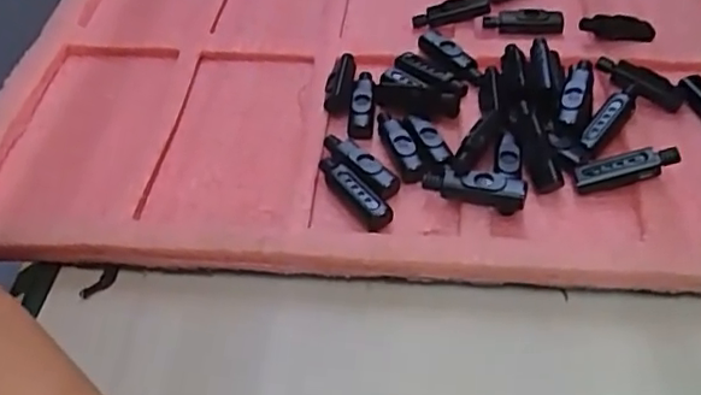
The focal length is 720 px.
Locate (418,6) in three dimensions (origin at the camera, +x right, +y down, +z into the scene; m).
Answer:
(0.051, -0.142, 0.527)

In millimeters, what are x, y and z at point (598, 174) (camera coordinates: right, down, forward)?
(137, -13, 398)

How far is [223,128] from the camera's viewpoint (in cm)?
45.0

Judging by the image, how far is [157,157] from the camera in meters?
0.425

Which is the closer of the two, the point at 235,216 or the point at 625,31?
the point at 235,216

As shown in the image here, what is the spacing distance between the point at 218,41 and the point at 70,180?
0.495 feet

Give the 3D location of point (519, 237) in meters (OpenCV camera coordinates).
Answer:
(0.088, 0.021, 0.376)

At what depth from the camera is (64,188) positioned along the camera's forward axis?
416 mm

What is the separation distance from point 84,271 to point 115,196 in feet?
0.143

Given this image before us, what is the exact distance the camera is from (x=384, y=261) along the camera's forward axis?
0.370m

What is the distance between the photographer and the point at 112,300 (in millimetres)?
389

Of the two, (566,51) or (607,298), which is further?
(566,51)

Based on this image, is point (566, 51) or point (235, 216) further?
point (566, 51)

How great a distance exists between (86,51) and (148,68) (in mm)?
47

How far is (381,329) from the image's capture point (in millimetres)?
370

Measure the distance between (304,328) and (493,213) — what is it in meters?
0.118

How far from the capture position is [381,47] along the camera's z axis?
498mm

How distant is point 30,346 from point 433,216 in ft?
0.685

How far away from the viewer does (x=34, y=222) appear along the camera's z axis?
1.285 ft

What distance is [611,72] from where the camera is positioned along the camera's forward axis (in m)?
0.447

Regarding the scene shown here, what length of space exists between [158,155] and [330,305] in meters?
0.139
